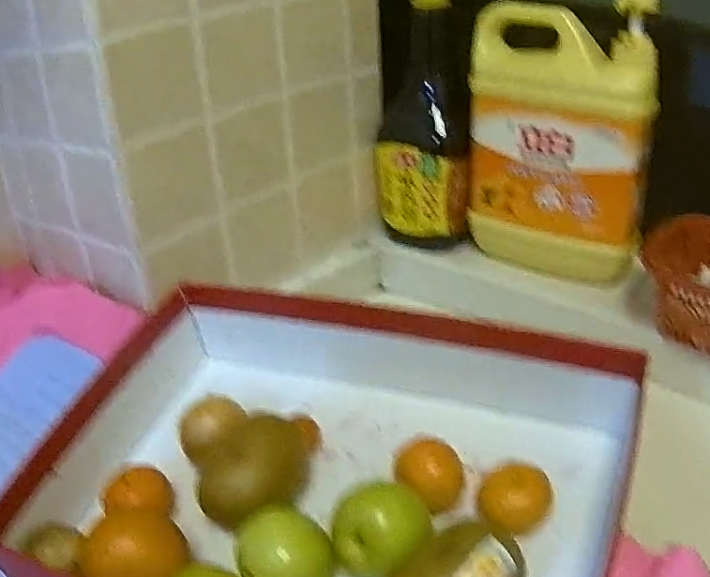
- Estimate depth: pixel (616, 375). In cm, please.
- I'd say 36.5 cm.
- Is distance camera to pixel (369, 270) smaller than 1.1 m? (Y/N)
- Y
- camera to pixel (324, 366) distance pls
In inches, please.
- Depth: 18.0 in.
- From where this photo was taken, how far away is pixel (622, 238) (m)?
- About 0.536 m.
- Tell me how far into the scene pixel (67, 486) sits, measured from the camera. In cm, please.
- Approximately 37.4 cm.
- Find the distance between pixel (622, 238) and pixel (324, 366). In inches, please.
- About 10.3 in, straight-line.
